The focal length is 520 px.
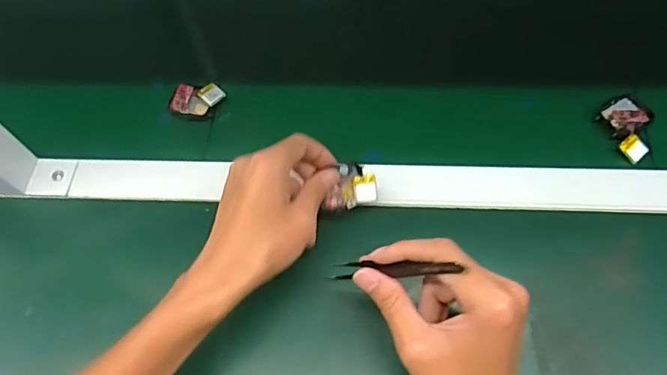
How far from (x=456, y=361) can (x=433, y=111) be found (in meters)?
0.29

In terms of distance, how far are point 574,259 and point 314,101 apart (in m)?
0.29

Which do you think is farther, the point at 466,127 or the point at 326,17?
the point at 326,17

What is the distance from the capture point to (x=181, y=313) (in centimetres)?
32.6

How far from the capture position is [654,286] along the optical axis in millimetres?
421

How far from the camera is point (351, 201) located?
0.43 m

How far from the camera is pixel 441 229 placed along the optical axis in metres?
0.45

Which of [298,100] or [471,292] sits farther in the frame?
[298,100]

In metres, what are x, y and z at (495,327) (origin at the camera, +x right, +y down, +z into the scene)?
(0.094, 0.081, 0.301)

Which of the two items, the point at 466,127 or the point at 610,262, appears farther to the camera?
the point at 466,127

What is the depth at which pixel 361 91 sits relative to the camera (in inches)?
21.72

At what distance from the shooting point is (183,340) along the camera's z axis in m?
0.33

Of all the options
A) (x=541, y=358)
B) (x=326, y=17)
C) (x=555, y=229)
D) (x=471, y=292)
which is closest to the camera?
(x=471, y=292)

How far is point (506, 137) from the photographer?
510 mm

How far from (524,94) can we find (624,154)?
106 millimetres

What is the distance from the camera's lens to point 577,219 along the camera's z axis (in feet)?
1.44

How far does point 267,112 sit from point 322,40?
0.620 ft

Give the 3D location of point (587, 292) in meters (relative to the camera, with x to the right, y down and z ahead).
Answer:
(0.206, 0.085, 0.419)

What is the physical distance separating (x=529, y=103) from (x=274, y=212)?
294 mm

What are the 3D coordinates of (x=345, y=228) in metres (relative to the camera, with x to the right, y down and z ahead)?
(0.010, 0.034, 0.435)

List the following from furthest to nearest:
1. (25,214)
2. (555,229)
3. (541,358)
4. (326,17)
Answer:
1. (326,17)
2. (25,214)
3. (555,229)
4. (541,358)

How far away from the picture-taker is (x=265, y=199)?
360 millimetres

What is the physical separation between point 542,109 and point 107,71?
63.2cm
